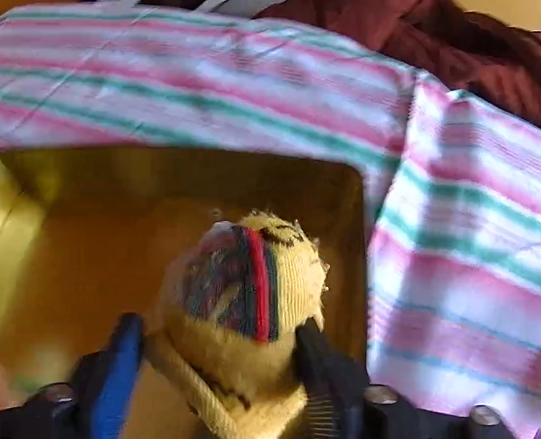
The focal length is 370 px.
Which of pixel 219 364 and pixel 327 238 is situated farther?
pixel 327 238

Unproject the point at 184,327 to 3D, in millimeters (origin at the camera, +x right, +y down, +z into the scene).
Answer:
(-24, 31, 101)

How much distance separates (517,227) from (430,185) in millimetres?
79

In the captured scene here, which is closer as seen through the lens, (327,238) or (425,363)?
(425,363)

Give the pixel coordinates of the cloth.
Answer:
[158,86]

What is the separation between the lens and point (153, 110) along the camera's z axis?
12.10 inches

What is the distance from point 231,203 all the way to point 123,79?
20.1 cm

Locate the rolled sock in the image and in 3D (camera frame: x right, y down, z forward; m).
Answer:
(249, 310), at (-0.005, 0.025, 0.099)

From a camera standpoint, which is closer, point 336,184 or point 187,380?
point 187,380

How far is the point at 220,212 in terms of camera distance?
245 millimetres

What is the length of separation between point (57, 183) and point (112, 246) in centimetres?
7.2

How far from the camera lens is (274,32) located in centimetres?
36.2

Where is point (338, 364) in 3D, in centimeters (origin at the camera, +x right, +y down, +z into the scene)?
(1.8, 3.7, 9.1)

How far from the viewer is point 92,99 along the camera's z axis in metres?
0.324

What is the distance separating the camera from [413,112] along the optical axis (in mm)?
289

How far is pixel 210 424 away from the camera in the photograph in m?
0.099

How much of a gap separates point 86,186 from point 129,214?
42 mm

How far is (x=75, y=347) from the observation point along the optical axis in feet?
0.653

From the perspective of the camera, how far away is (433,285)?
22.0 centimetres
